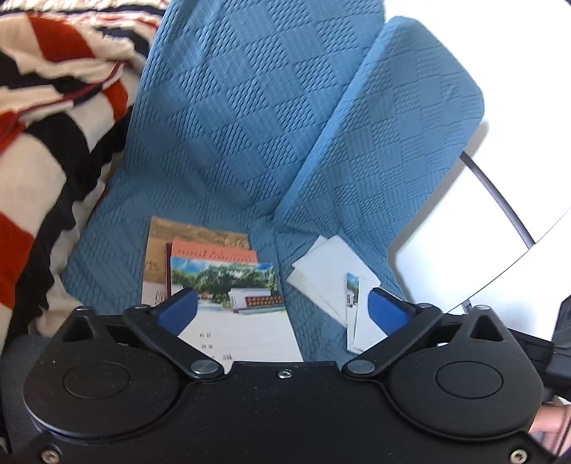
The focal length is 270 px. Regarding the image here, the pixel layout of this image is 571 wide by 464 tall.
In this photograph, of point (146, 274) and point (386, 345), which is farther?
point (146, 274)

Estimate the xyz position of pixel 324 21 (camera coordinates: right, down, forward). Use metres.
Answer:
(0.067, -0.347, 0.352)

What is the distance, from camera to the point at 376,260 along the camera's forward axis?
2.216ft

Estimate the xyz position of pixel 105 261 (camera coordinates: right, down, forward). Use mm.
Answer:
(-274, 53, 338)

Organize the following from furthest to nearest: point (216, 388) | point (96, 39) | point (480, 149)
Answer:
point (480, 149)
point (96, 39)
point (216, 388)

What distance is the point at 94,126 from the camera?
13.23 inches

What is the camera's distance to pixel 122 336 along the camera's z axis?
0.073 meters

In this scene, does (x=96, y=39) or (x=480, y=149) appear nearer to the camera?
(x=96, y=39)

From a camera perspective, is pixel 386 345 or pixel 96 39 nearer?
pixel 386 345

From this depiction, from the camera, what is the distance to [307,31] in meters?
0.362

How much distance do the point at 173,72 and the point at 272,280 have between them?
0.397m

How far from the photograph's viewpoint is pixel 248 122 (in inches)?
18.04

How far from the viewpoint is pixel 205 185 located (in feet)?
1.711

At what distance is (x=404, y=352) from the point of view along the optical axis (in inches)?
2.48

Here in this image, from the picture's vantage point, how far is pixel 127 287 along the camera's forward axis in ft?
1.090

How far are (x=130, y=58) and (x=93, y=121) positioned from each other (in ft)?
0.635

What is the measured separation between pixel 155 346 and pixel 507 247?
69.7 centimetres

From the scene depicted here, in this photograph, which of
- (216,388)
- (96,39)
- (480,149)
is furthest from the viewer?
(480,149)

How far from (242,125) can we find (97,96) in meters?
0.281

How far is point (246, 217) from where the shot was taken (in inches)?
21.78

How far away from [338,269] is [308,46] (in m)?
0.455

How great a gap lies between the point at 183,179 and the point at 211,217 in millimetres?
96

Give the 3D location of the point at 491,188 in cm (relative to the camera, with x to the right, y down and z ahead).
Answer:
(52.7, -9.6, 52.2)
